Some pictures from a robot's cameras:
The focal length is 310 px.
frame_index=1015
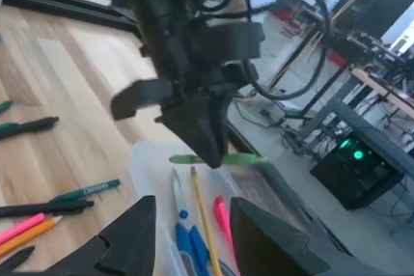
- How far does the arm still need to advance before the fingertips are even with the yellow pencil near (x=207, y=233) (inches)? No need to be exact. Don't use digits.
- Eight inches.
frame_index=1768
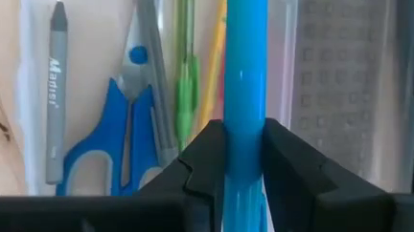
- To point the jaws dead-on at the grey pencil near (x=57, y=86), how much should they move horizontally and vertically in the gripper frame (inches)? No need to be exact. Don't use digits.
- Left by three inches, then up by zero inches.
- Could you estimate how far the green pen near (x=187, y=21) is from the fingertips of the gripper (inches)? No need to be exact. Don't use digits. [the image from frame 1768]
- Three inches.
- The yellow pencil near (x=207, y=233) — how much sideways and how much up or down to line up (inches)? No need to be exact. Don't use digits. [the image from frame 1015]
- Right by two inches, then down by six inches.
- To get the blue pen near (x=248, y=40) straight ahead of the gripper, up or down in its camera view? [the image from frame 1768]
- Up.
